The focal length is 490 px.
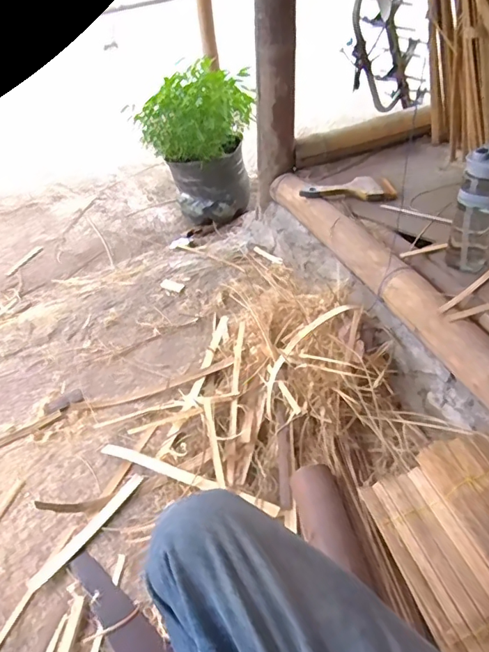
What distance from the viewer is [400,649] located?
0.397 metres

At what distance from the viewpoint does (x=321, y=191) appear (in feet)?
3.708

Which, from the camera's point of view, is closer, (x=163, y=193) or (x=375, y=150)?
(x=375, y=150)

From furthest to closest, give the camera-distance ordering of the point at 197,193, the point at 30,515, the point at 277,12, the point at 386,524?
the point at 197,193, the point at 277,12, the point at 30,515, the point at 386,524

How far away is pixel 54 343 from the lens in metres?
1.125

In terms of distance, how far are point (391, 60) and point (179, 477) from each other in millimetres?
1134

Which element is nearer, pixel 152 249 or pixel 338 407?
pixel 338 407

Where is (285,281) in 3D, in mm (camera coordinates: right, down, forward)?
(101, -111, 1205)

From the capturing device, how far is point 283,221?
4.033 feet

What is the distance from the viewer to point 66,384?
1.033 metres

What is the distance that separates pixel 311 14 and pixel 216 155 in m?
0.742

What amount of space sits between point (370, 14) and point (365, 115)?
73.4 cm

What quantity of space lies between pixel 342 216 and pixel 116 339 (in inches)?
22.73

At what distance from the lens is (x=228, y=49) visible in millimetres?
2149

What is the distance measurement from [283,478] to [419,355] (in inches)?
12.84

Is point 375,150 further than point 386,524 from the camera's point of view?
Yes

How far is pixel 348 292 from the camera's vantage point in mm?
977

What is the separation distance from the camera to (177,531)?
1.352 feet

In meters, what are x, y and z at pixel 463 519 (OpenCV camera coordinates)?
(0.301, 0.266, 0.671)

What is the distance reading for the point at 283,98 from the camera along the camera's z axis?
111.3 cm

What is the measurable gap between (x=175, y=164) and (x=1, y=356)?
69.9cm

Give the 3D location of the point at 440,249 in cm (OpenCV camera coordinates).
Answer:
(37.8, -14.9, 94.1)

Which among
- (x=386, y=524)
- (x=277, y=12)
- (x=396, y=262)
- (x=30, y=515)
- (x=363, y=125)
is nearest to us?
(x=386, y=524)
